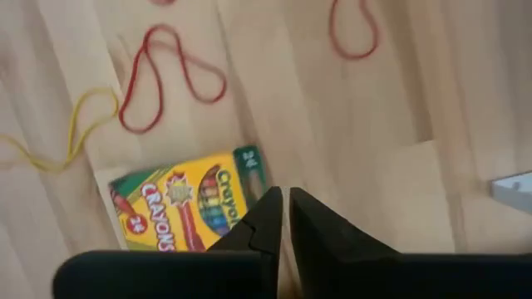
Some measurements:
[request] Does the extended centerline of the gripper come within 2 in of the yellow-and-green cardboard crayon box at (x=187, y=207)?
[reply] no
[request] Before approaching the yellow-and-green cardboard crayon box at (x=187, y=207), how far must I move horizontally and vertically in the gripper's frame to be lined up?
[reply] 2.6 in to the left and 2.1 in down
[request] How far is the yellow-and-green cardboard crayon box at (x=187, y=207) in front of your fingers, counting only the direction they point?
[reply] 3.0 in
